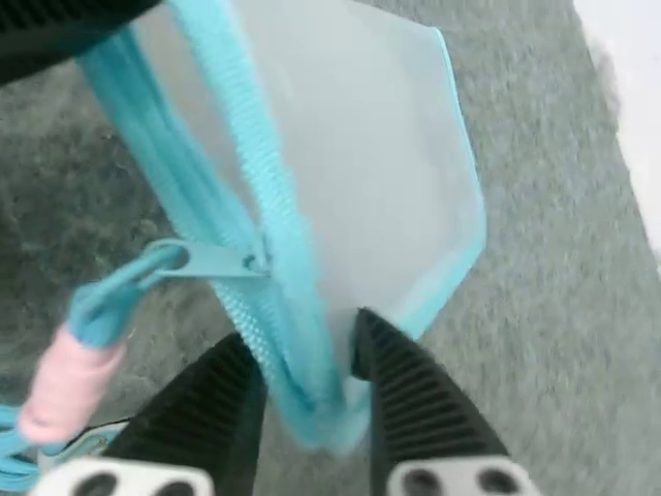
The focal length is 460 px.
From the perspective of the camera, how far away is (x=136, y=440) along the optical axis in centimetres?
7.9

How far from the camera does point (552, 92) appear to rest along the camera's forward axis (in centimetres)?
32.7

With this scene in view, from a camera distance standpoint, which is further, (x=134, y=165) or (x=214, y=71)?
(x=134, y=165)

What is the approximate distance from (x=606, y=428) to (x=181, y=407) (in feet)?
1.043

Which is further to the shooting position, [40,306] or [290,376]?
[40,306]

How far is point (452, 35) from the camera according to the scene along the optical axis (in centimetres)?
29.7

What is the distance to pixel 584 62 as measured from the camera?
347 millimetres

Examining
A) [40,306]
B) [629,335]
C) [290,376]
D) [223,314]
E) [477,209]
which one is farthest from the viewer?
[629,335]

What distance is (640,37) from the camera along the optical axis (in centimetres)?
36.2

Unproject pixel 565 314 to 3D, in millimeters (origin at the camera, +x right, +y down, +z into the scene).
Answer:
(148, 43, 307)

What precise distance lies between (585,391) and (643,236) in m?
0.136

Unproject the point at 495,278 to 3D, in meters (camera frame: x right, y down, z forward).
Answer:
(0.094, 0.018, 0.283)

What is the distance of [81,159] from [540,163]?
271mm

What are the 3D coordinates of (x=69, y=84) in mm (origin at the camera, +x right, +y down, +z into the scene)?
(-109, -66, 188)

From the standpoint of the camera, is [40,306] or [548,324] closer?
[40,306]

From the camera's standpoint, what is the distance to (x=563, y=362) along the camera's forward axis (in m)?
0.301

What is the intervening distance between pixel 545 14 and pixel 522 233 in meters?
0.163

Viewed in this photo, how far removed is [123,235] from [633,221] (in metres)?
0.351

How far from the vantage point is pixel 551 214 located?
0.313 m

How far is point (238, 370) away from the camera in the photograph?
0.336 ft

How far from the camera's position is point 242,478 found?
0.090 m

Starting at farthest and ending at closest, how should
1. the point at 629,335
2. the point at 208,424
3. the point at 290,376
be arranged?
1. the point at 629,335
2. the point at 290,376
3. the point at 208,424

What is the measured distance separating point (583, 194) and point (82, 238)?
1.022ft
